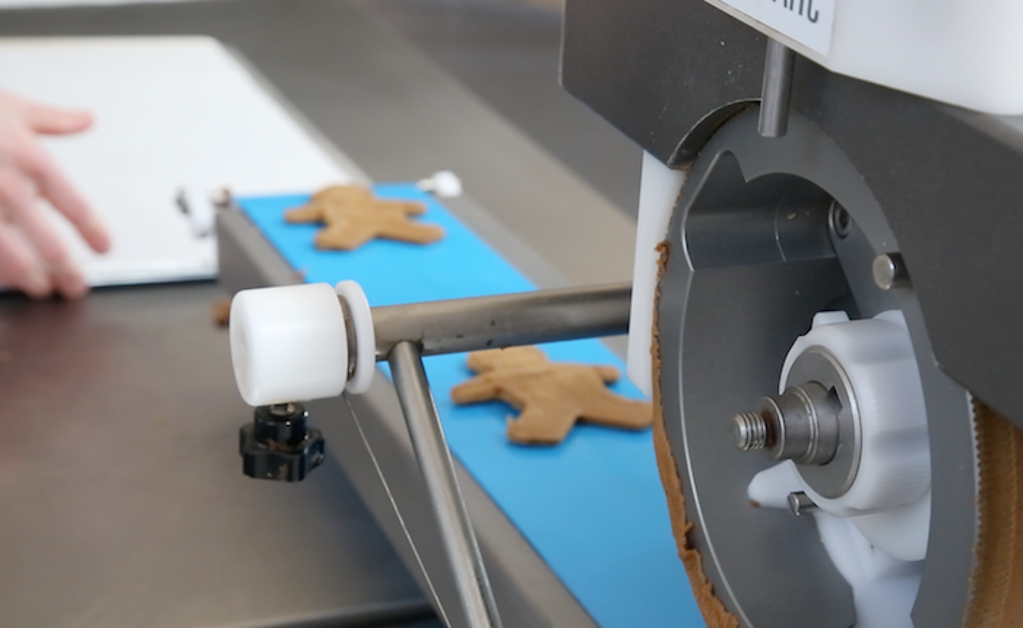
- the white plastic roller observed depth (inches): 32
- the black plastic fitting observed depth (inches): 34
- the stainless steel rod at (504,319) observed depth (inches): 34
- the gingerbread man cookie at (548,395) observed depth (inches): 40
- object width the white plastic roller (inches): 2
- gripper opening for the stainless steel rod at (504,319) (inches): 1
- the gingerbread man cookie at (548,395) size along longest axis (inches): 4
